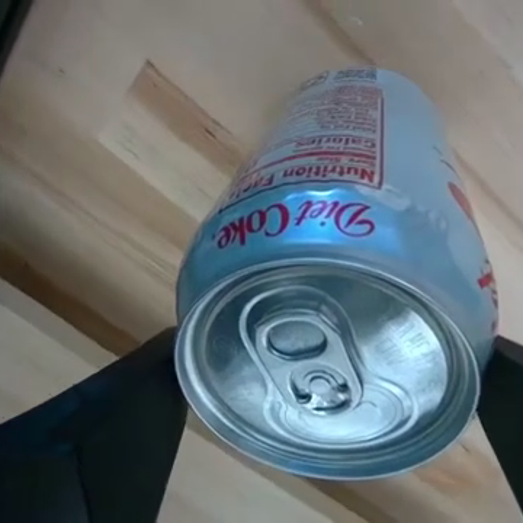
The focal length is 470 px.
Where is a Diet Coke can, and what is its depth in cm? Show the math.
Position in the image: (343, 334)
Edge pixels: (181, 269), (493, 276)
Apparent size = √((493 - 181)² + (276 - 269)²) = 312 px
Actual size ≈ 6.2 cm
Depth = focal length × actual size / apparent size = 470 × 6.2 / 312 = 9.3 cm
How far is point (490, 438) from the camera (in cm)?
9.7
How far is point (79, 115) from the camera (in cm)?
19.7
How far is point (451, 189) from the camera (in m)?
0.103
